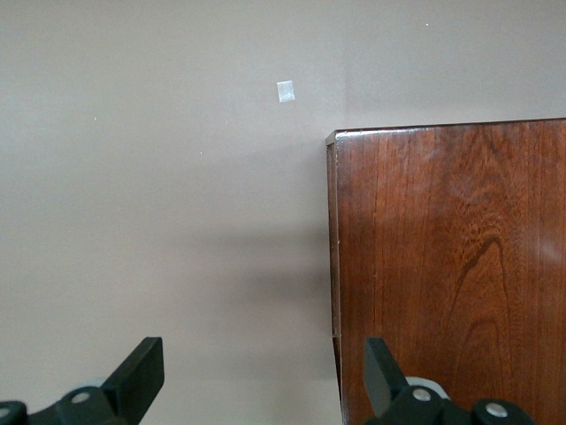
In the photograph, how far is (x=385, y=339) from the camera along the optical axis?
0.371 meters

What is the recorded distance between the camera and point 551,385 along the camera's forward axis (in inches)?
14.62

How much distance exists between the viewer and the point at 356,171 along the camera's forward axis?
0.341 meters

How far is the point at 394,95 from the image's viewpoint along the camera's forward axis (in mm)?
522

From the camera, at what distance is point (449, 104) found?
52.0 centimetres

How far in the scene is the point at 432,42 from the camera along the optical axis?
0.506 metres

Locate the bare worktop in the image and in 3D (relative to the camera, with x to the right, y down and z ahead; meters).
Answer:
(159, 221), at (-0.213, 0.009, 0.579)

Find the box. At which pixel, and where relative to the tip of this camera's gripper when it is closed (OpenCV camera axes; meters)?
(450,266), offset (0.181, -0.010, 0.189)

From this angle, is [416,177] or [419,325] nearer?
[416,177]

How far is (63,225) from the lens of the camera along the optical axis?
23.24 inches

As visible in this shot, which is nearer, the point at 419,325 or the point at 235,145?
the point at 419,325

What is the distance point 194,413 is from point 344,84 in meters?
0.641

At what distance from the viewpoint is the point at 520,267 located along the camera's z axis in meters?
0.349

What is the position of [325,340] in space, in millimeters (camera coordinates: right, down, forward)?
(69, 217, 599)

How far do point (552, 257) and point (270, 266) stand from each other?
1.254 feet

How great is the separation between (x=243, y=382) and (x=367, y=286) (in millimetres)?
386

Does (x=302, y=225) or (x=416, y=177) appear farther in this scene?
(x=302, y=225)

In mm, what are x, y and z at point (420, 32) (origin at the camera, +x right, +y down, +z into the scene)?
(200, -273, 504)

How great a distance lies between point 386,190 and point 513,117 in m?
0.327
